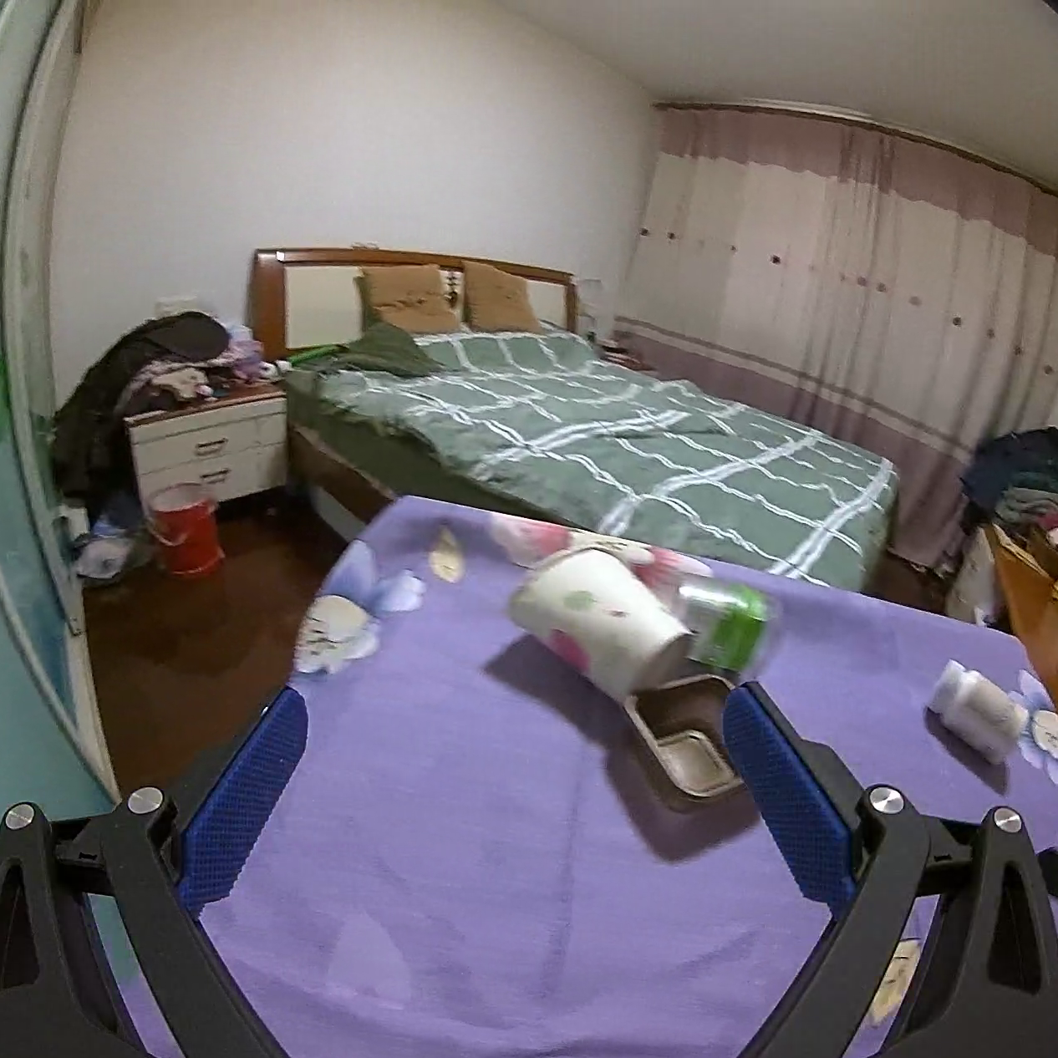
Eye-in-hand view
Look at the white paper cup. Is the purple cloth seen at (469, 892) farther from the camera than that, or closer? -> Closer
If the purple cloth seen at (469, 892) stays put, does the small brown tray seen at (678, 718) need a nudge closer to the camera or farther from the camera to meet it? -> Closer
Going by the photo, to move the small brown tray seen at (678, 718) to where the purple cloth seen at (469, 892) is, would you go right or left? -> Left
